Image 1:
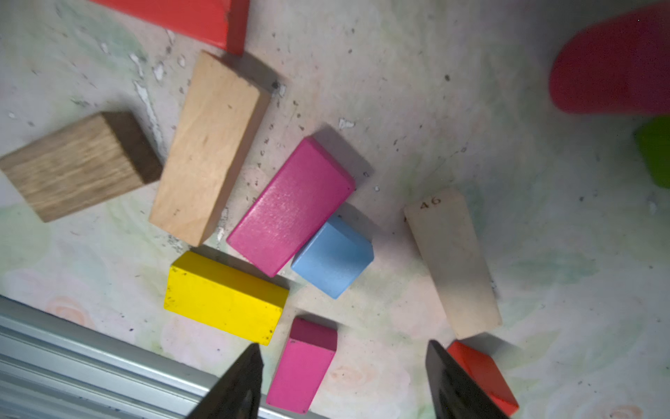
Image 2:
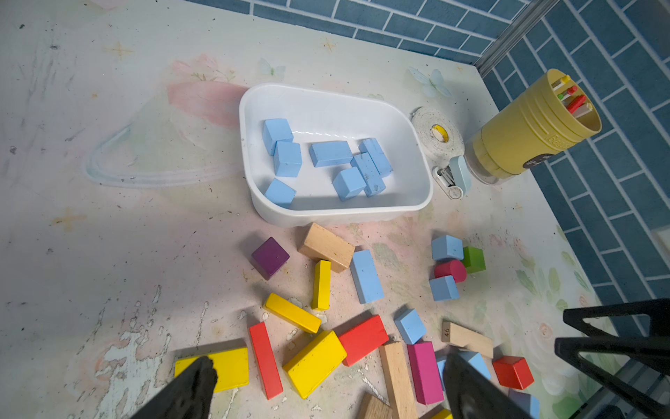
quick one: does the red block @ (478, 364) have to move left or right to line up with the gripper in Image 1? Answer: left
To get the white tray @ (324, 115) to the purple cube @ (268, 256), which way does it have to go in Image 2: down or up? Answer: down
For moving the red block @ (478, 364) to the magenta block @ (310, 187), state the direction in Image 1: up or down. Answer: up
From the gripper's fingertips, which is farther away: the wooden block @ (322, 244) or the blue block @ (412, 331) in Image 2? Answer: the blue block
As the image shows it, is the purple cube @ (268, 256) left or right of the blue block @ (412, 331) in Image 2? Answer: left
